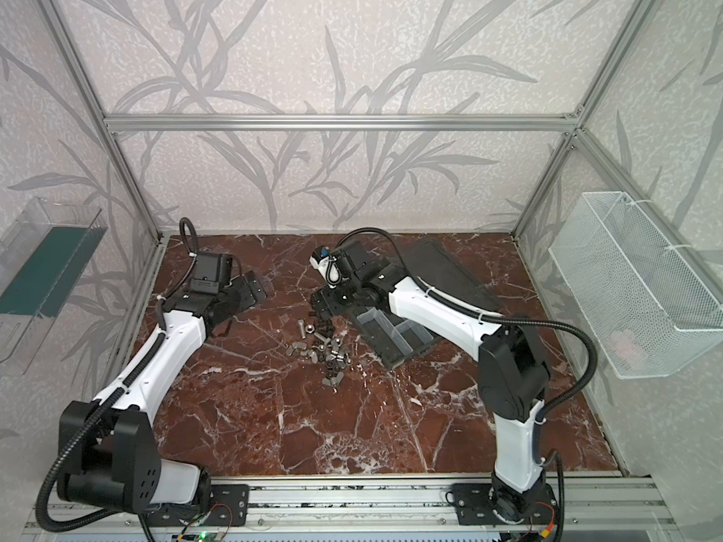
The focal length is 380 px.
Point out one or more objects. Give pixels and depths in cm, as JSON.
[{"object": "pile of screws and nuts", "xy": [321, 346], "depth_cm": 96.9}, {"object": "aluminium front rail", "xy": [269, 506], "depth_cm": 76.6}, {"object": "white wire mesh basket", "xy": [662, 326], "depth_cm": 61.5}, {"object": "aluminium frame crossbar", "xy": [134, 120], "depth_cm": 96.2}]
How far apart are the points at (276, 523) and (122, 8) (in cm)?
108.6
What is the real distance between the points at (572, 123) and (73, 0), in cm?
117.0
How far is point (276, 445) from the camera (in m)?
0.83
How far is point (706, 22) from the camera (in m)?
0.68
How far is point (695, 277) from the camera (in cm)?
65.7
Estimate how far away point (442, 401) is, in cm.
89.4
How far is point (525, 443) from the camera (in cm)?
57.9
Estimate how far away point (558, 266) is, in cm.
89.8
